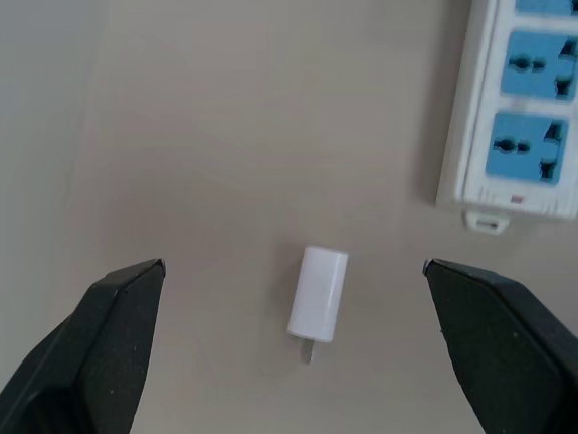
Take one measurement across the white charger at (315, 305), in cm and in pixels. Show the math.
True size ≈ 2.2 cm
Endpoints: (294, 301), (337, 310)
Size in pixels = √((337 - 294)² + (310 - 301)²) = 44 px
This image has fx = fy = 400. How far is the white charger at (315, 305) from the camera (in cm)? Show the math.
Depth = focal length × true size / size in pixels = 400 × 2.2 / 44 = 20.0 cm
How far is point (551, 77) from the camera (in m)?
0.176
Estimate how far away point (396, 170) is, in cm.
22.2
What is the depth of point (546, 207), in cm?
17.6
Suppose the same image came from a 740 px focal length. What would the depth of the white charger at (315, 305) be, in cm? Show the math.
Depth = focal length × true size / size in pixels = 740 × 2.2 / 44 = 37.0 cm
